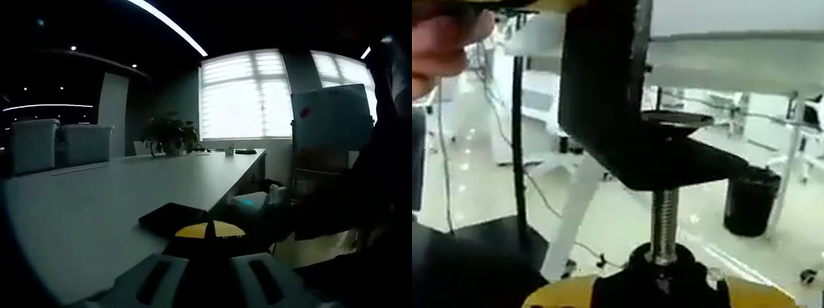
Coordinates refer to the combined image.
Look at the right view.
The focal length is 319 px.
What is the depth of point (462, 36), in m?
0.108
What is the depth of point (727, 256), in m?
1.147
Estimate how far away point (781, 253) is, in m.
1.167
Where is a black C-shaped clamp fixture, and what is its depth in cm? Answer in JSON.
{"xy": [606, 81], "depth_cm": 5.9}
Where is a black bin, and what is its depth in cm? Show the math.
Position in the image: (749, 200)
Edges: (726, 194), (773, 208)
Apparent size = sqrt((773 - 726)^2 + (208 - 194)^2) = 49 px
Physical size ≈ 21.4 cm
Depth = focal length * physical size / apparent size = 319 * 21.4 / 49 = 139.3 cm
